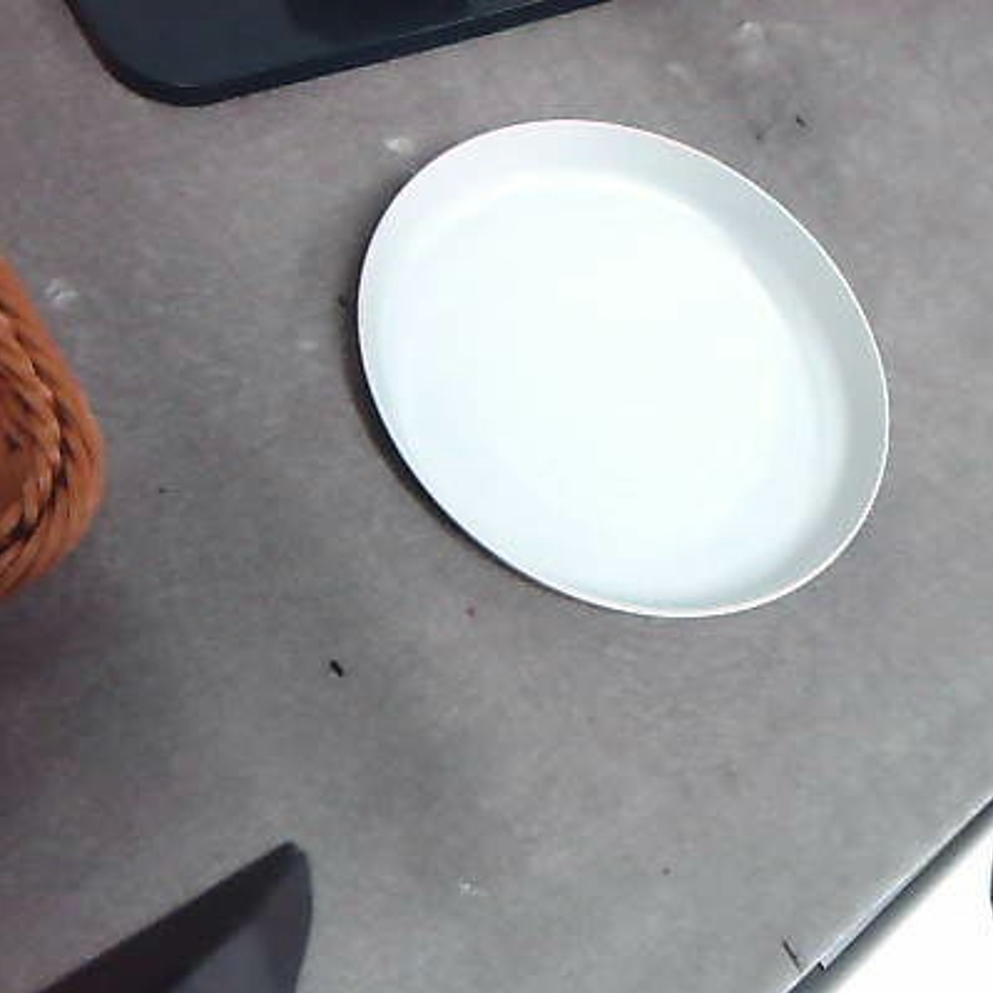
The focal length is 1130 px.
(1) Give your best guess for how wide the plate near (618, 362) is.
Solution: 7.4 inches
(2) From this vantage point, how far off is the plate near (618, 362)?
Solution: 15.4 inches
